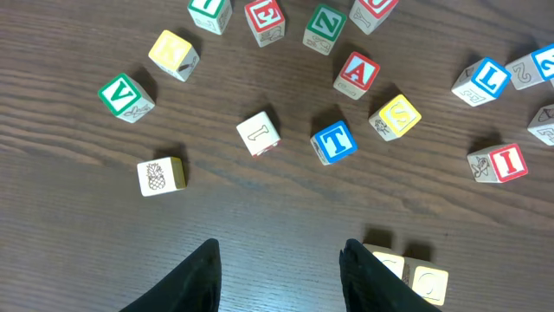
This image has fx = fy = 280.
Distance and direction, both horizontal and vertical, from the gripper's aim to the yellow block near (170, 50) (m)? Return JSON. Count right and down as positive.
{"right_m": -0.099, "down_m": -0.046}

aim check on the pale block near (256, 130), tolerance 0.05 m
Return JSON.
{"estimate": true}

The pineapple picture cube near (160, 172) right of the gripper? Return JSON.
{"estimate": false}

